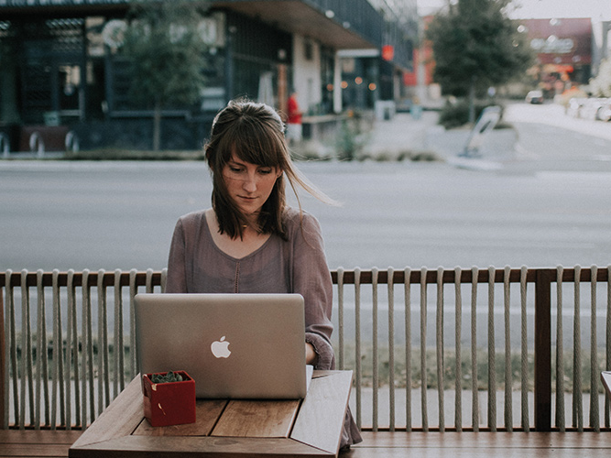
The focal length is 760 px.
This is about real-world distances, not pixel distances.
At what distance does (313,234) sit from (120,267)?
594cm

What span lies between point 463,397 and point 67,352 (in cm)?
240

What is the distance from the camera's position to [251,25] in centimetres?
2361

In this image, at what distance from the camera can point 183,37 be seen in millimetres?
19506

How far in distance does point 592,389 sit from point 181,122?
19.0m

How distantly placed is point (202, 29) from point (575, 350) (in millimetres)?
18720

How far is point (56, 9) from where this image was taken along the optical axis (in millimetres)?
21184

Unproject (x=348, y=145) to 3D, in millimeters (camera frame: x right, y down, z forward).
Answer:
(1111, -2162, 19701)

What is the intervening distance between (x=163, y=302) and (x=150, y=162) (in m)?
17.2

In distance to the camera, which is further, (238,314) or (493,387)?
(493,387)

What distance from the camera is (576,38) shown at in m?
9.13

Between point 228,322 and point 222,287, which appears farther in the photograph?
point 222,287

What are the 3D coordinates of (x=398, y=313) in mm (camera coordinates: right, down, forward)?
(832, 762, 6866)

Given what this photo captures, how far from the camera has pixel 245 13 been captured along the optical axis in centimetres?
2250

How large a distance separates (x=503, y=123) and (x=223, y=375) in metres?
24.2

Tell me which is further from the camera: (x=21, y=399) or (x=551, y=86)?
(x=551, y=86)

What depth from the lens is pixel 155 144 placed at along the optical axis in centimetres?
2129

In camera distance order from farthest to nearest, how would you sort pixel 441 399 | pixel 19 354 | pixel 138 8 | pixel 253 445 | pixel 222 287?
pixel 138 8, pixel 19 354, pixel 441 399, pixel 222 287, pixel 253 445

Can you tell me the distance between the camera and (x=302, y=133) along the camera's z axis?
25.2 m

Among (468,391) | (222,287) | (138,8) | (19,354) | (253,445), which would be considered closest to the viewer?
(253,445)

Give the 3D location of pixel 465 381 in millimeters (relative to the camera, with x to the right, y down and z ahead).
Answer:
(1071, 1019, 5100)

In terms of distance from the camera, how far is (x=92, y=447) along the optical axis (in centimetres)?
206

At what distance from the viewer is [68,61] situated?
22247 mm
